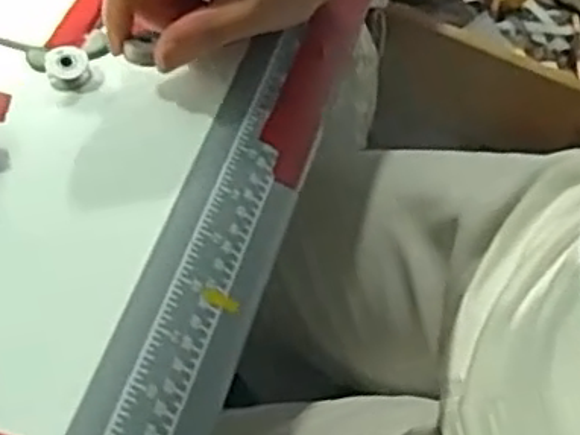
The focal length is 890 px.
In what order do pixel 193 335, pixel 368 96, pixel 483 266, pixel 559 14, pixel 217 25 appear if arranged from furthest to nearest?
pixel 559 14
pixel 368 96
pixel 483 266
pixel 217 25
pixel 193 335

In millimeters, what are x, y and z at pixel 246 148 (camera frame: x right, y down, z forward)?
(-21, -33, 421)

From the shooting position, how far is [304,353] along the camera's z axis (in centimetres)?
68.3

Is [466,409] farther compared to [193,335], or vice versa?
[466,409]

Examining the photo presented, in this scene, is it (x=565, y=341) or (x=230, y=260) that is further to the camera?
(x=565, y=341)

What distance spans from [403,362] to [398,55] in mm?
301

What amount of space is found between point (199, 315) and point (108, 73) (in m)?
0.139

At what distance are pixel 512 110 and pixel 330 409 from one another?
0.366 m

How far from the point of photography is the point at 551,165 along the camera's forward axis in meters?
0.598

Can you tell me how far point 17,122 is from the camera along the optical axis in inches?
16.29

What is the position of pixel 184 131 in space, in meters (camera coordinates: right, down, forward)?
(-0.050, -0.041, 0.420)

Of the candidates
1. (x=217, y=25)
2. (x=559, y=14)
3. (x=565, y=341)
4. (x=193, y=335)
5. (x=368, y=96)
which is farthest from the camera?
(x=559, y=14)

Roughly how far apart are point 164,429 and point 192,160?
5.01 inches

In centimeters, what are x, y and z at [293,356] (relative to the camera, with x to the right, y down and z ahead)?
(0.3, 10.6, 68.3)

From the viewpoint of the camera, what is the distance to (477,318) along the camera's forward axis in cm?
52.0

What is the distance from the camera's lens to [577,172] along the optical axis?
22.97 inches

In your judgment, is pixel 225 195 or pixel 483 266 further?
pixel 483 266

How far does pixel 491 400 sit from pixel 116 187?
9.01 inches

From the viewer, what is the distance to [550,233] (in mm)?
532

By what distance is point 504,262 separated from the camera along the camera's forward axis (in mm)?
535

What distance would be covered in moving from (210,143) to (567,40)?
0.635 metres

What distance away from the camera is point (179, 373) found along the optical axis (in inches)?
14.04

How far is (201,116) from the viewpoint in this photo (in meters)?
0.425
